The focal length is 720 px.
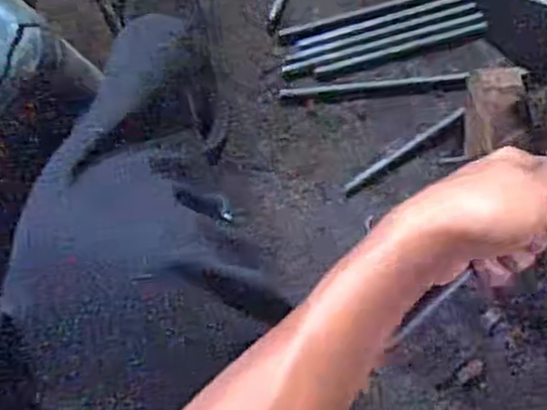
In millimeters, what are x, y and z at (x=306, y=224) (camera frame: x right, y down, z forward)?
(39, 20, 784)

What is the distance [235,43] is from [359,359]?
495 millimetres

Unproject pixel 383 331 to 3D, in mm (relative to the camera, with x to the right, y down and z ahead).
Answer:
(60, 68, 390)

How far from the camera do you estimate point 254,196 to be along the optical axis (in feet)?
2.526

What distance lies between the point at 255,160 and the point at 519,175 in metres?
0.416

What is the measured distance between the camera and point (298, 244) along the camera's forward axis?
0.780 m

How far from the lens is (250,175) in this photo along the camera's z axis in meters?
0.772

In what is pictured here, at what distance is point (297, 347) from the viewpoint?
35.0 cm

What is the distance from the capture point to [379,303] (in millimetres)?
379

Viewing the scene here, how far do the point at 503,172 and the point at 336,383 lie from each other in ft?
0.476

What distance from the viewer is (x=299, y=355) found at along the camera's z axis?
344 mm

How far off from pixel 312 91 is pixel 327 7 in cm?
10.2

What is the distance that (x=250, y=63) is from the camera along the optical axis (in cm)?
79.3

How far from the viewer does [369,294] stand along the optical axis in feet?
1.221

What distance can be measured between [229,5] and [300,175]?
0.678ft

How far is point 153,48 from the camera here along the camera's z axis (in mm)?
738

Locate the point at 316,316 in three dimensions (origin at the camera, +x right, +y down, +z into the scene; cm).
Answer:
(2.3, 5.4, 35.8)
